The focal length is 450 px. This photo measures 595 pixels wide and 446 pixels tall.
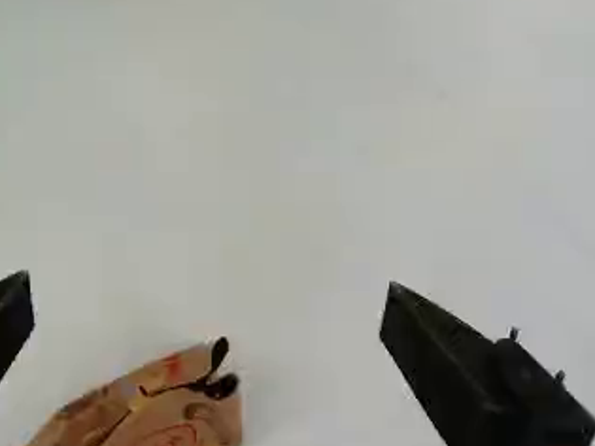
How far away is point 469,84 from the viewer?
1.222 m

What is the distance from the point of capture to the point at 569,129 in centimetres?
122.5

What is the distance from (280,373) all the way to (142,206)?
1.431 feet

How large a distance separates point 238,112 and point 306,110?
0.542ft

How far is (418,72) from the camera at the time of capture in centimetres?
120.6

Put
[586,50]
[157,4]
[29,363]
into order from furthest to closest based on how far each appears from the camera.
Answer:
[586,50] > [157,4] > [29,363]

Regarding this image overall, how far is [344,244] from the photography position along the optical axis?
39.33 inches

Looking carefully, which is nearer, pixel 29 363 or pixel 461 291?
pixel 29 363

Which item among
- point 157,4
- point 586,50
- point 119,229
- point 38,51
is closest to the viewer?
point 119,229

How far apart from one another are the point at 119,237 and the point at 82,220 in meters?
0.091

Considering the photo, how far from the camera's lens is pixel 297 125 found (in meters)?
1.081

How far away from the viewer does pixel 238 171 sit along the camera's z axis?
1.010 metres

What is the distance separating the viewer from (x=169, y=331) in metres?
0.859

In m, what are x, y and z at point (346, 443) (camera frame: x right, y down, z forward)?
(0.079, 0.391, 0.866)

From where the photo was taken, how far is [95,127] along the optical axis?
0.972 meters

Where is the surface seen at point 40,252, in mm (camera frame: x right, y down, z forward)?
(-527, 63, 851)

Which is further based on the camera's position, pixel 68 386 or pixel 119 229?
pixel 119 229

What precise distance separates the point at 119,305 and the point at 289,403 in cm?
37.0

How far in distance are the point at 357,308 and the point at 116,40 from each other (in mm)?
868

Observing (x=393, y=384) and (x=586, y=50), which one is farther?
(x=586, y=50)

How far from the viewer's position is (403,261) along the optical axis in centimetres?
101.3

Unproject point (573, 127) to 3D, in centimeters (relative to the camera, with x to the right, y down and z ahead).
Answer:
(65.6, -23.7, 123.0)

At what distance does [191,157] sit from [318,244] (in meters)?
0.340
